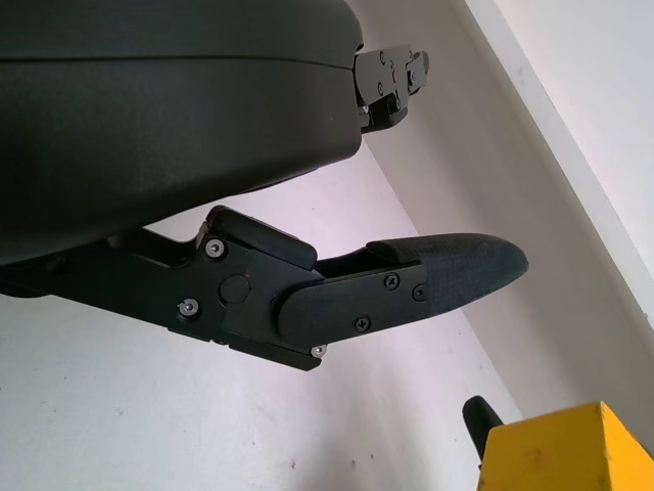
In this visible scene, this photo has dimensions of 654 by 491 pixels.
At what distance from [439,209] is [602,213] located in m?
0.182

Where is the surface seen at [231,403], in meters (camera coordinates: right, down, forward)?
(-0.041, 0.070, 0.172)

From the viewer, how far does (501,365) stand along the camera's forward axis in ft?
1.614

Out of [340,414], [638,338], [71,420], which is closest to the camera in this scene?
[71,420]

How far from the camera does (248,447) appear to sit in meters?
0.168

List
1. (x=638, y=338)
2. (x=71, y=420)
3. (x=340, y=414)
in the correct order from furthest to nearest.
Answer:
(x=638, y=338) > (x=340, y=414) > (x=71, y=420)

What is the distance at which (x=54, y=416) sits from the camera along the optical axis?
0.120 meters

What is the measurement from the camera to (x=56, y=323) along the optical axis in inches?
5.21

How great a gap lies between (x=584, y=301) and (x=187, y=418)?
0.478 m

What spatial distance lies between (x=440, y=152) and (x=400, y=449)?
1.259 ft

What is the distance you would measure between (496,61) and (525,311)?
1.016ft

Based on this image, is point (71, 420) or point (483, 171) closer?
point (71, 420)

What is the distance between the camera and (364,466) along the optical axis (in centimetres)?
21.8

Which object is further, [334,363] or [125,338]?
[334,363]

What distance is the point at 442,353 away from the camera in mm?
373

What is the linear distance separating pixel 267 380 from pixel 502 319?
0.388m

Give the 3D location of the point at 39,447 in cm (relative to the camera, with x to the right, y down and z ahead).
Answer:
(-8.2, 5.9, 11.3)

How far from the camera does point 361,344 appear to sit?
274mm

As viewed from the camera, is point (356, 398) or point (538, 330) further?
point (538, 330)

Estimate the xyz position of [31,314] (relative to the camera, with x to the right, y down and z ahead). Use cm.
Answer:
(-9.5, 2.3, 12.8)

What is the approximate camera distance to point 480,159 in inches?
20.01

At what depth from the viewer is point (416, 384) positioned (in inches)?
12.03
